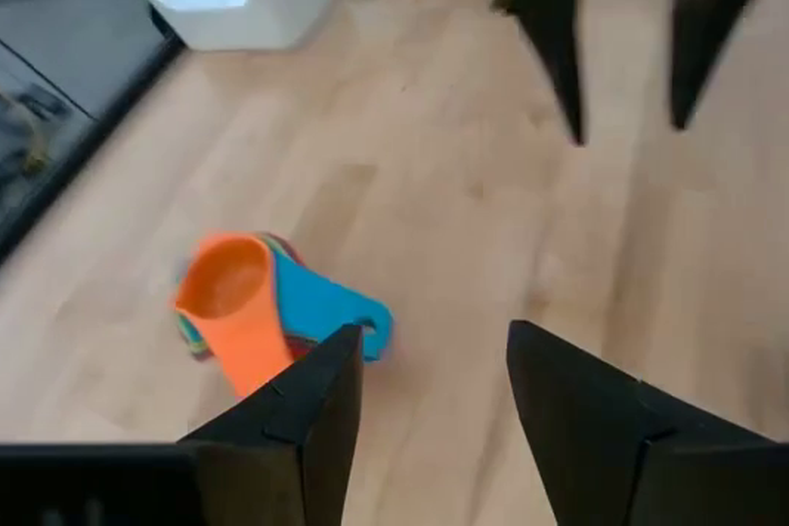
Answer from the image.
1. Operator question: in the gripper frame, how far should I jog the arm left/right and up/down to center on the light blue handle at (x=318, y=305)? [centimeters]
It's 5.1 centimeters to the left and 5.4 centimeters down.
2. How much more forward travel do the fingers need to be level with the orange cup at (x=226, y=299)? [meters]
0.167 meters ahead.
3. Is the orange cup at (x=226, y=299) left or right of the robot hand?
Left for the orange cup at (x=226, y=299).
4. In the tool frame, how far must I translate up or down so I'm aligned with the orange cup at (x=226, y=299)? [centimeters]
The up/down offset of the orange cup at (x=226, y=299) from the tool axis, in the gripper's own frame, is 6.3 centimeters down.
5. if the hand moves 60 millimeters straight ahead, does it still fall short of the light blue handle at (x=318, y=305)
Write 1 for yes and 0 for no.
1
